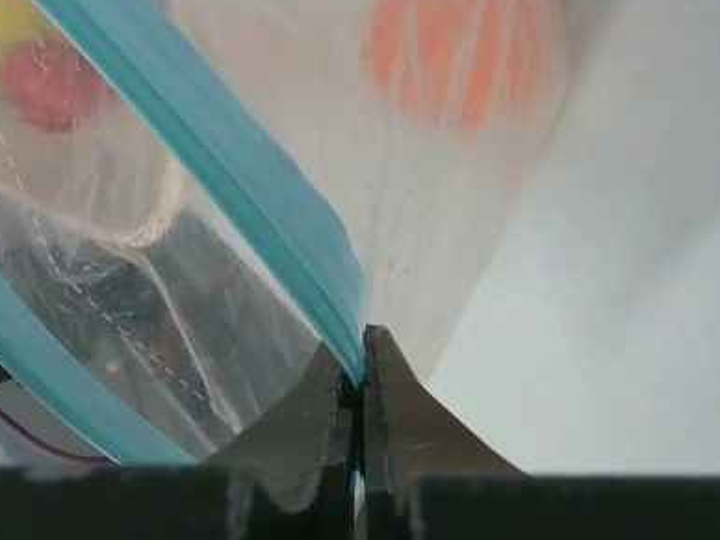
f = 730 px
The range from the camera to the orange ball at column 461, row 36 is 37.6 cm.
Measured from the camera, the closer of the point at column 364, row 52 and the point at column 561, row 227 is the point at column 561, row 227.
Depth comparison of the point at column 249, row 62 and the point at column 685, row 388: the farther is the point at column 249, row 62.
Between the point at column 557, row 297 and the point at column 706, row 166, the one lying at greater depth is the point at column 557, row 297.
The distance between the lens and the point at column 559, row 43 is 33.1 cm.
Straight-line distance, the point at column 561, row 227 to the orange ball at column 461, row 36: 11.3 cm.
